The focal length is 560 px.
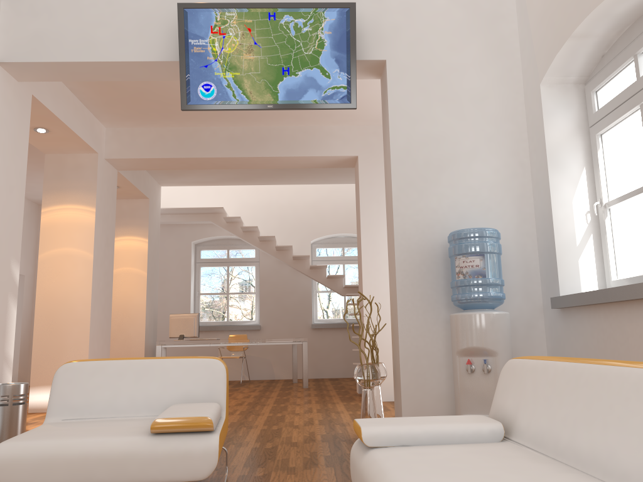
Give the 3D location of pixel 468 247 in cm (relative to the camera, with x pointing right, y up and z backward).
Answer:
(103, -5, -390)

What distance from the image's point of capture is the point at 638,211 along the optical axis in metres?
4.10

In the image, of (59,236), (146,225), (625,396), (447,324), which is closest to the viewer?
(625,396)

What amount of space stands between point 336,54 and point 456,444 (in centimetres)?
326

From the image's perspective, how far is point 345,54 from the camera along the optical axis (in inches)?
173

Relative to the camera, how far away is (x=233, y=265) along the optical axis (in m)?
11.0

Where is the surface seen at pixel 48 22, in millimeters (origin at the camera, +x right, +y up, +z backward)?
(-2233, 1782, -4548)

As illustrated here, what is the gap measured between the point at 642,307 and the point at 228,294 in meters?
8.68

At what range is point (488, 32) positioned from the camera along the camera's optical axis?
4647 mm

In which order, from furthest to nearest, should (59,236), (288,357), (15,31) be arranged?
(288,357) > (59,236) > (15,31)

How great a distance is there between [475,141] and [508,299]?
1280 millimetres

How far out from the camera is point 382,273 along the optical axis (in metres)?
6.74

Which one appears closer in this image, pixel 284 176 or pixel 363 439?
pixel 363 439

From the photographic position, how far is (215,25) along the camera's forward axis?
434 cm

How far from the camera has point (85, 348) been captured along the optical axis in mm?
6296

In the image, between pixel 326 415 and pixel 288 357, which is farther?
pixel 288 357

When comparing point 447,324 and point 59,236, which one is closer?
point 447,324

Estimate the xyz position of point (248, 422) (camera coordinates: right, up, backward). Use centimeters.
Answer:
(-67, -166, -512)

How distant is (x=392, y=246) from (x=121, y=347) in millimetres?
5670

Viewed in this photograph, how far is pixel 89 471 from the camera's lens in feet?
7.52

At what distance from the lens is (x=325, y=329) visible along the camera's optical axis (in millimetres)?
10515

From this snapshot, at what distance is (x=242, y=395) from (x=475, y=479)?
6.36 metres

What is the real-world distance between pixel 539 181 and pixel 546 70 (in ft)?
2.70
